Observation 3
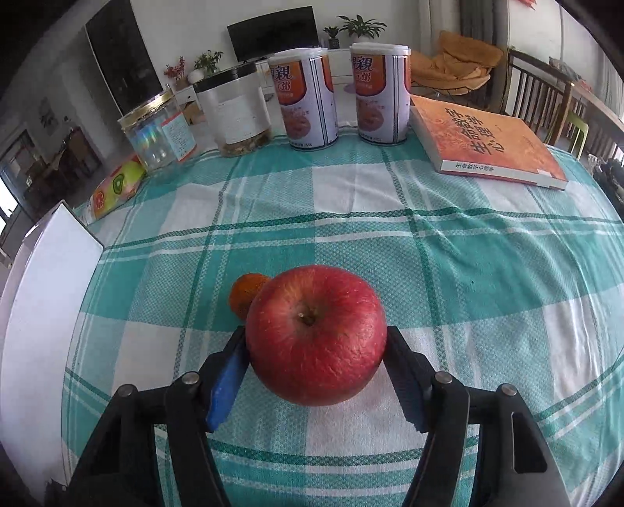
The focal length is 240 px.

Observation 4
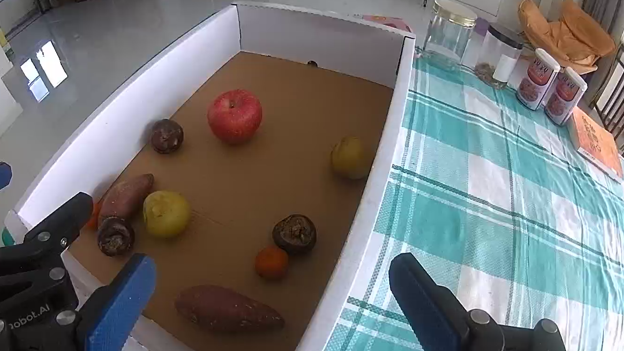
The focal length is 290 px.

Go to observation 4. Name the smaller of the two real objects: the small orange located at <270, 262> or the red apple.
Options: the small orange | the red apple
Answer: the small orange
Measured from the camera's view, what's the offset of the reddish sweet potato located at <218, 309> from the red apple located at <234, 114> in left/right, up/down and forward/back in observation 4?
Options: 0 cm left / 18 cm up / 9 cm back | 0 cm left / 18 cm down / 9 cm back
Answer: 0 cm left / 18 cm down / 9 cm back
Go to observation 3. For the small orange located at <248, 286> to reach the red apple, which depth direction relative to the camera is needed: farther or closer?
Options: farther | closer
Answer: closer
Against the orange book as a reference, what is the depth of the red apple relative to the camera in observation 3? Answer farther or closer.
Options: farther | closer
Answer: closer
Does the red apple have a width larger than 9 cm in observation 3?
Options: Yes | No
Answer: No
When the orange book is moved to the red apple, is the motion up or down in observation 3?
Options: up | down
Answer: down
